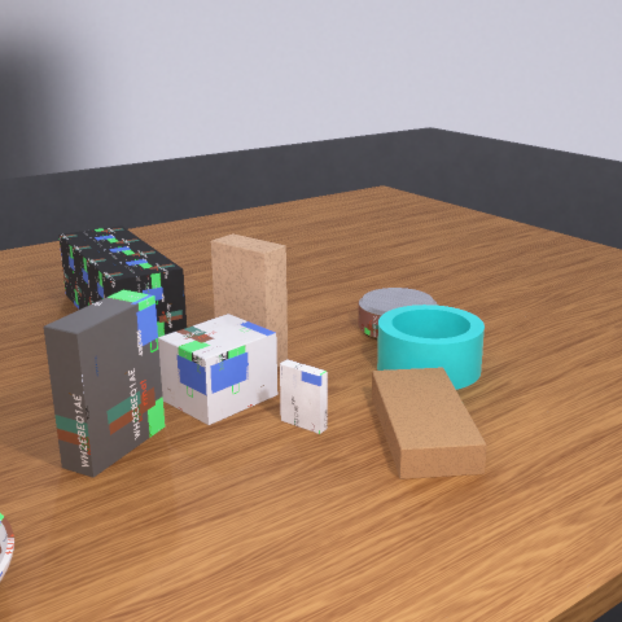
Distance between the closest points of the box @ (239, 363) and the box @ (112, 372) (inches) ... 1.1
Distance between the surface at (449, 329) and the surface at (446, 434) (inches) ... 8.3
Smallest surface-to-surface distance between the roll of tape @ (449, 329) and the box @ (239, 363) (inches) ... 4.2
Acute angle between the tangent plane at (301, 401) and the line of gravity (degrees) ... 0
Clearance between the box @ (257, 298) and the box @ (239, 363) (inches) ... 0.9
